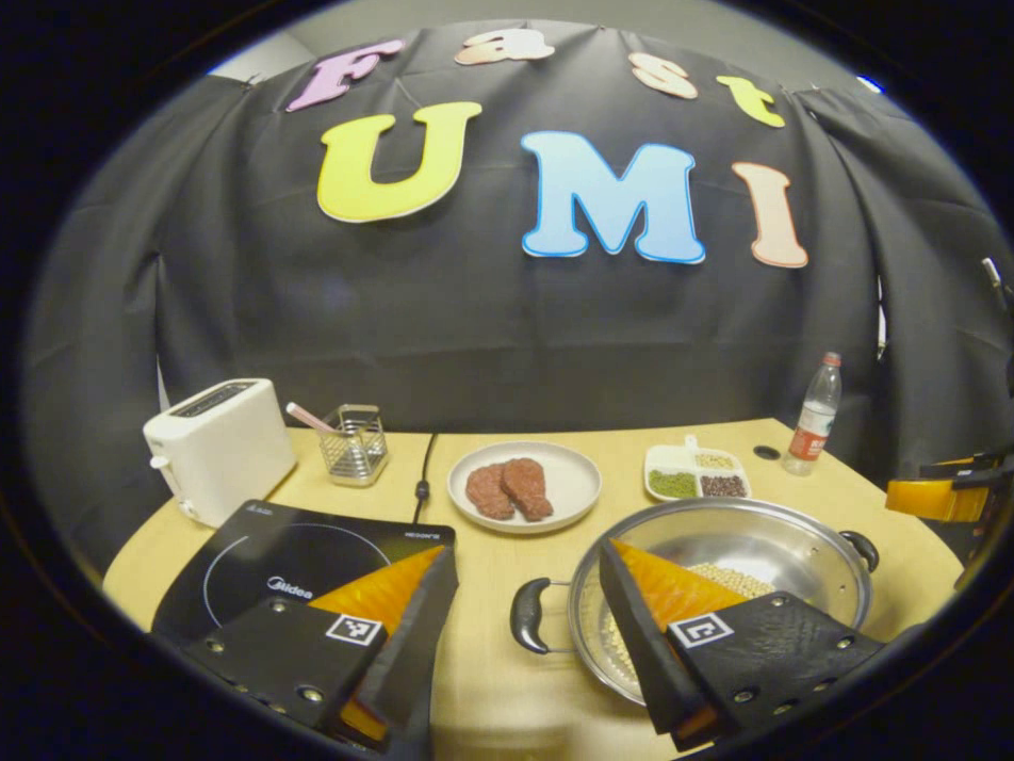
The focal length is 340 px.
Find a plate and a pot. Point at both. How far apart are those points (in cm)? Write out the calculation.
Plate: at (570, 471), depth ~ 50.8 cm
Pot: at (750, 535), depth ~ 26.9 cm
Offset in the image plane ~ 17.1 cm
Depth offset = 50.8 - 26.9 = 23.9 cm
Total distance = sqrt(offset in the image plane**2 + depth offset**2) = sqrt(17.1**2 + 23.9**2) = 29.4 cm
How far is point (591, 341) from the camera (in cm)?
64.5
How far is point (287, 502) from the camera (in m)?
0.384
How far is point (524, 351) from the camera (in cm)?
64.4
